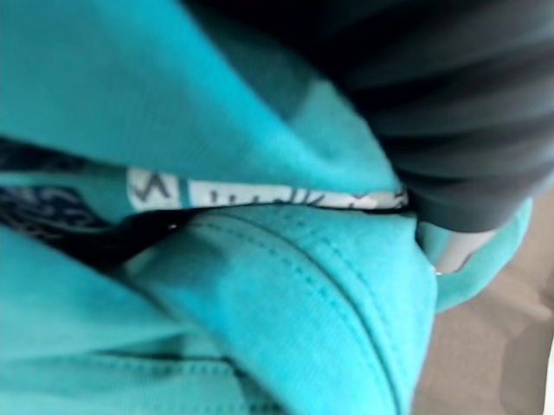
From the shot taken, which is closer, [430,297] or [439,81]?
[439,81]

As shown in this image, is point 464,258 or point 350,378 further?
point 464,258

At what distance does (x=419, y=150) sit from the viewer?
66 mm

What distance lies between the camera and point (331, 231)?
2.65 inches

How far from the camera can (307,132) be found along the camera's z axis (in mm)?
60

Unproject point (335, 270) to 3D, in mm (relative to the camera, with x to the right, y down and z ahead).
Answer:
(12, 13, 63)

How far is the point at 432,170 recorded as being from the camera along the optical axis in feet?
0.225

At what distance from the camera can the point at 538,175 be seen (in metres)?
0.067

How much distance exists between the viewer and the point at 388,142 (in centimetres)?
6.9

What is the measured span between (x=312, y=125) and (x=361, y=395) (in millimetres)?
65

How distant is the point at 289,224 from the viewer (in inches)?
2.60

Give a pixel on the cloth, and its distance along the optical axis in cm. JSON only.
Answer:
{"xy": [260, 303], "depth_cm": 5.8}

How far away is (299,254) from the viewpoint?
0.205 ft

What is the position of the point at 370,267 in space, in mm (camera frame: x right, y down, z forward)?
(23, 14, 69)

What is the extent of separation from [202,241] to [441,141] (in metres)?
0.062

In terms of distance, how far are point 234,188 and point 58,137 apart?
0.106 ft

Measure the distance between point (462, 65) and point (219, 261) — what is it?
0.206 feet
